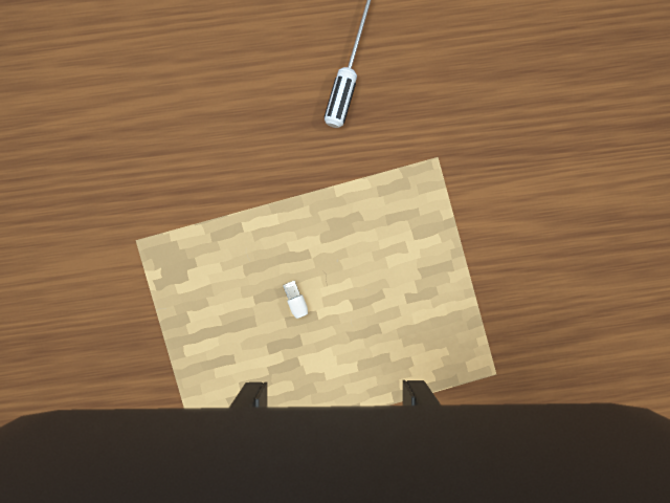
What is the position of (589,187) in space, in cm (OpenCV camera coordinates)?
(24.7, -6.2, 44.7)

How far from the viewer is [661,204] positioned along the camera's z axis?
449 millimetres

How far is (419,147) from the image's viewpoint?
1.450ft

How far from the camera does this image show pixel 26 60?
430 millimetres

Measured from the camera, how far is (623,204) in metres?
0.448

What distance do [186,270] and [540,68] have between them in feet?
1.281

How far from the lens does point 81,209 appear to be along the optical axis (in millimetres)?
434

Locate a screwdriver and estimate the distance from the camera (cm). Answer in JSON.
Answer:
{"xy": [343, 85], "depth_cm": 42.0}

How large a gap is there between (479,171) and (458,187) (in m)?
0.026

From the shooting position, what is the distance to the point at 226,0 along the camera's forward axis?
1.425ft

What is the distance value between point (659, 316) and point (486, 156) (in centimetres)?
23.2

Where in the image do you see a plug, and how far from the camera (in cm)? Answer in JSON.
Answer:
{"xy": [295, 300], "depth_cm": 42.7}

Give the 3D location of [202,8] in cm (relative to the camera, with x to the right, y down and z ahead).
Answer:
(-12.5, -22.8, 43.4)

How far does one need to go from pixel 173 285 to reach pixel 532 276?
345mm

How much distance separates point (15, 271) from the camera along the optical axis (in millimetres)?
434

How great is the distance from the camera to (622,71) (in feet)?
1.463
